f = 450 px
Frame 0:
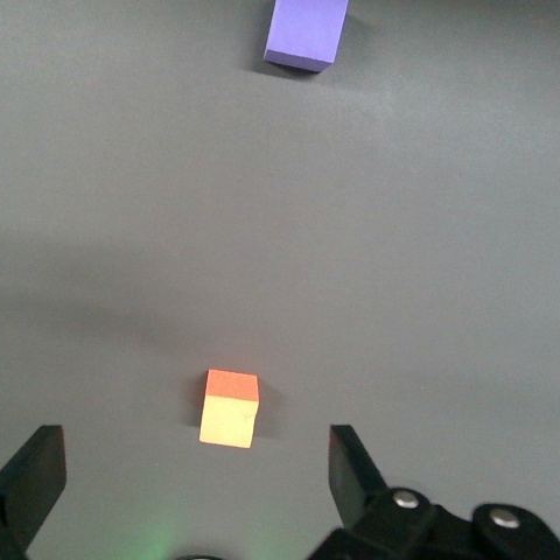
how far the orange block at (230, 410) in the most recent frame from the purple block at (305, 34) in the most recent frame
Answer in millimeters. ~388 millimetres.
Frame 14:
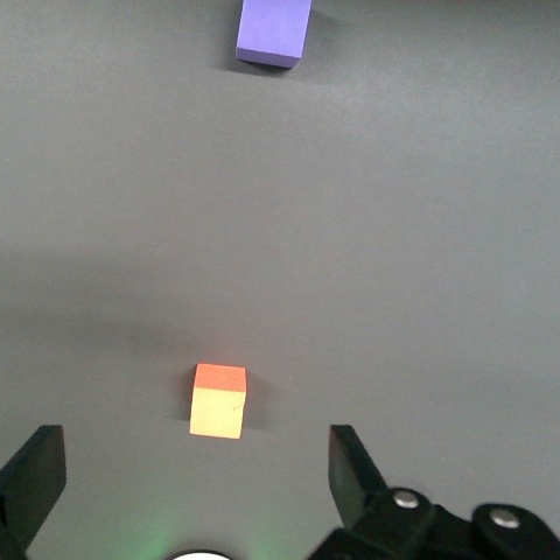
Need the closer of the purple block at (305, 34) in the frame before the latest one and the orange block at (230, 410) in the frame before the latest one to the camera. The purple block.
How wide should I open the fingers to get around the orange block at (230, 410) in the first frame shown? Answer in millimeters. ~63 millimetres.
